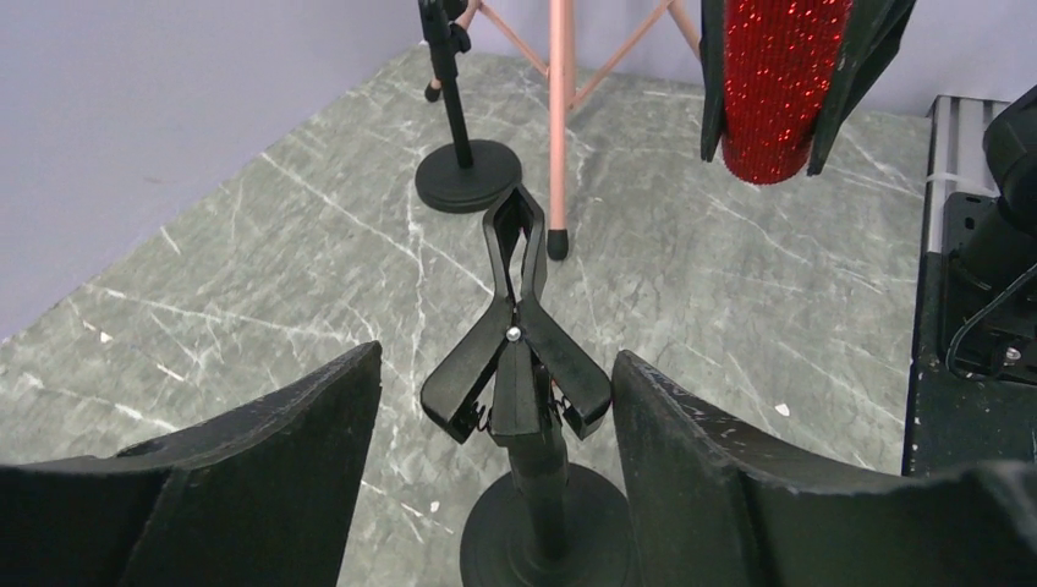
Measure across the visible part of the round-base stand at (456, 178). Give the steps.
Real size ≈ 11.3 cm
Edges: (416, 186), (521, 167)
Size in pixels = √((521 − 416)² + (186 − 167)²) = 107 px
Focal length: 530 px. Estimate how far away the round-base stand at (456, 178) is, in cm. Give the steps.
Depth = focal length × real size ÷ size in pixels = 530 × 11.3 ÷ 107 = 56.0 cm
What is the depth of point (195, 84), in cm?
57.0
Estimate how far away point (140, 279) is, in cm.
52.0
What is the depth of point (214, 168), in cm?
61.4
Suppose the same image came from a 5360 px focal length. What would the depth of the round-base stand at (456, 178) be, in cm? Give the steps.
Depth = focal length × real size ÷ size in pixels = 5360 × 11.3 ÷ 107 = 566.1 cm
